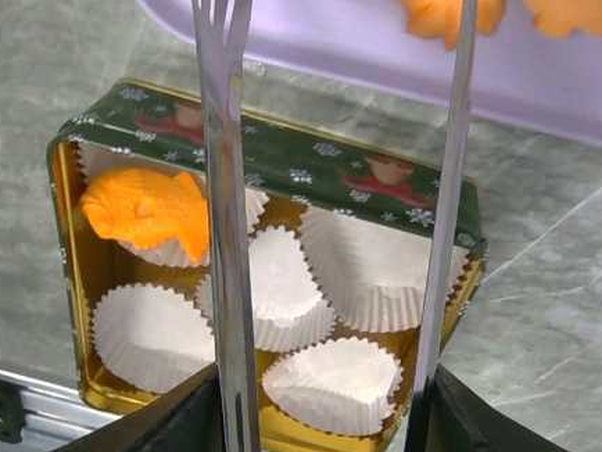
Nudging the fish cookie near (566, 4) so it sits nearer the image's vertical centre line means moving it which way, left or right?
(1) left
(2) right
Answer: 1
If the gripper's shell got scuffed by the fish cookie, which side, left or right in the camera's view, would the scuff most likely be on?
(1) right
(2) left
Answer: 1
